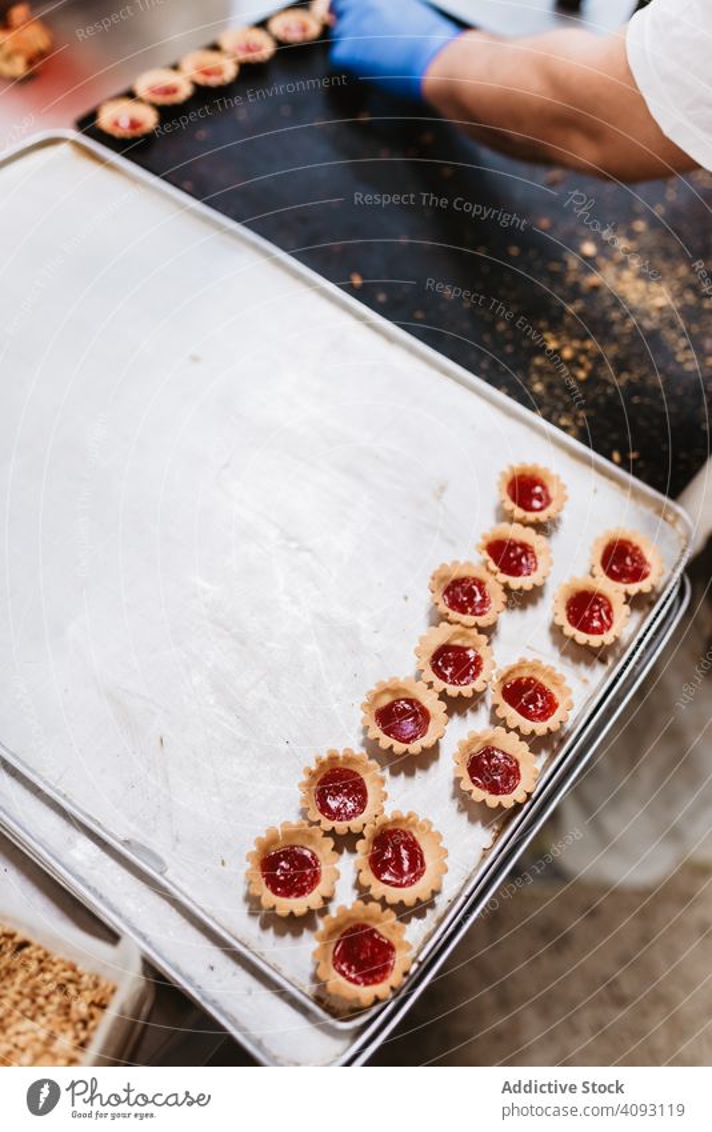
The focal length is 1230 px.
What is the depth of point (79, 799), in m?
0.659
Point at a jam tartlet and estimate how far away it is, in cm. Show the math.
Position in the image: (362, 954)
Edge pixels: (351, 1004), (372, 900)
Apparent size = sqrt((372 - 351)^2 + (1004 - 900)^2) = 106 px
Real size: about 5.5 cm
Depth = focal length * real size / apparent size = 1230 * 5.5 / 106 = 63.8 cm
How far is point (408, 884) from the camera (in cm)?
65.0
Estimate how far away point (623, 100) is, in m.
0.798
